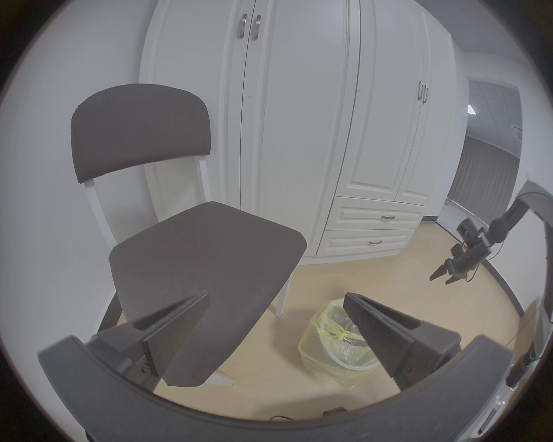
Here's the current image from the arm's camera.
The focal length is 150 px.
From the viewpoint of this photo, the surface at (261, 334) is 19.9 in away.
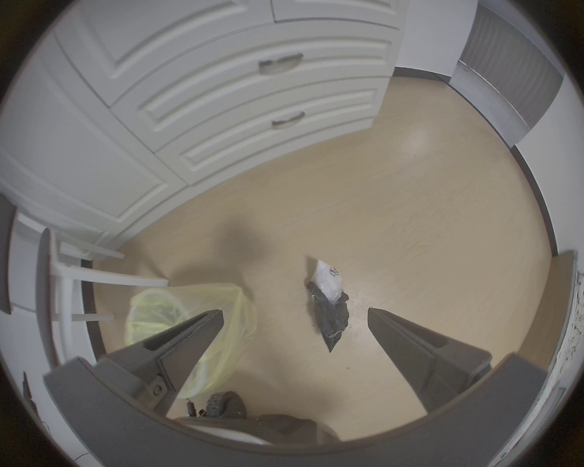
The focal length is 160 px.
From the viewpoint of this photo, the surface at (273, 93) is 13.0 in away.
